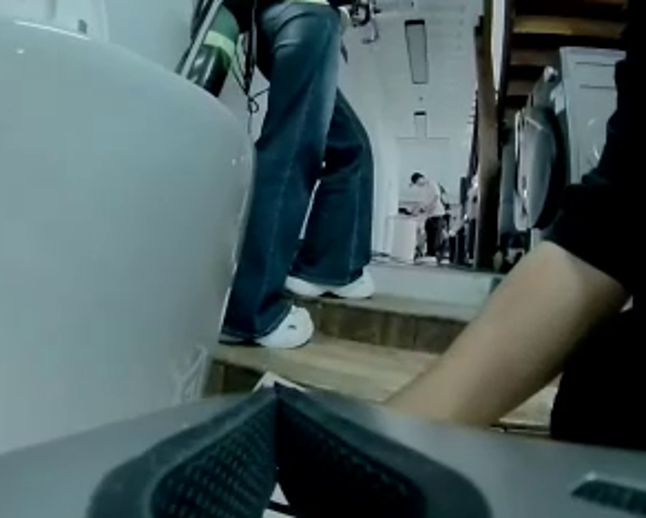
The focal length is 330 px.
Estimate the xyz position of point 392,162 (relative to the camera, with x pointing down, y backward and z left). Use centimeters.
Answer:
(-124.7, -426.6, -93.4)

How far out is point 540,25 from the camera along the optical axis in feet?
6.42

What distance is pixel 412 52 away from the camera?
10.736ft

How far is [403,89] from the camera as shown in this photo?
409.1 cm

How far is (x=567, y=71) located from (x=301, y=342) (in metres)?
1.25

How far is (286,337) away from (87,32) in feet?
2.48

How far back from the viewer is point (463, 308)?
1002mm

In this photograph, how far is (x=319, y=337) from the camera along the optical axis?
919 mm

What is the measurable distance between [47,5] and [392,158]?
4239mm

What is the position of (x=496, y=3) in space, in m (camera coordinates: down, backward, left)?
(-1.971, -2.114, -1.466)

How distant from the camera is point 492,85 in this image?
2686mm

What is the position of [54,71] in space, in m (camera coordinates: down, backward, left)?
(-0.055, -0.070, 0.079)

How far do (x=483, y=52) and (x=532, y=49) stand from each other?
586 millimetres

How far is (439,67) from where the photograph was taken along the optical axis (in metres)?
3.56

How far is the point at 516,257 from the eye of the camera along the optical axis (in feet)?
6.20

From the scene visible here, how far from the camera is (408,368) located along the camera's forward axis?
28.95 inches

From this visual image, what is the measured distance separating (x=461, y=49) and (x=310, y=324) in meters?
3.67
